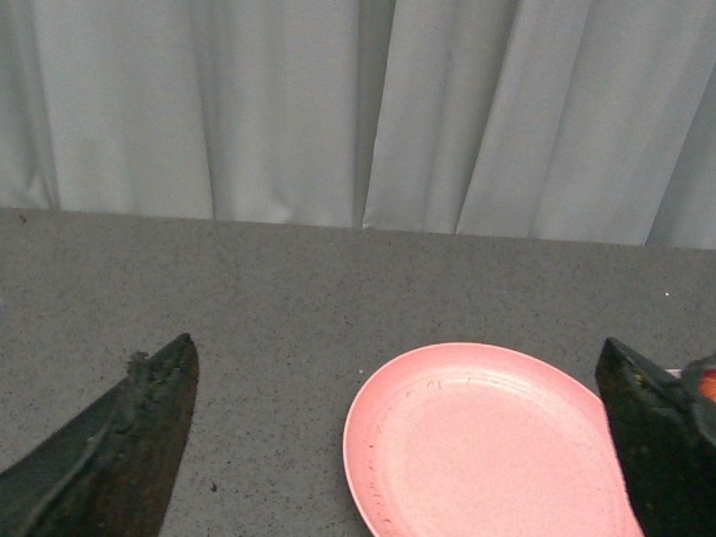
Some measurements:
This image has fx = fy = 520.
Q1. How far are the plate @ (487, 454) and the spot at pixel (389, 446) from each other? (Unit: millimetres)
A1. I get 78 millimetres.

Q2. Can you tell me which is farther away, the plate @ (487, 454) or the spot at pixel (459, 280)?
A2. The spot at pixel (459, 280) is the more distant one.

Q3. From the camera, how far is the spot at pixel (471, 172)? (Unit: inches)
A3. 26.0 inches from the camera.

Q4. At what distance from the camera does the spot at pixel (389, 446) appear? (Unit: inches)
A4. About 16.1 inches.

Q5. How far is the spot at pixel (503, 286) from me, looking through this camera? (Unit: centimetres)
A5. It's 61.3 centimetres away.

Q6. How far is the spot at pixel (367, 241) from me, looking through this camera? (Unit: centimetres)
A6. That's 66.8 centimetres.

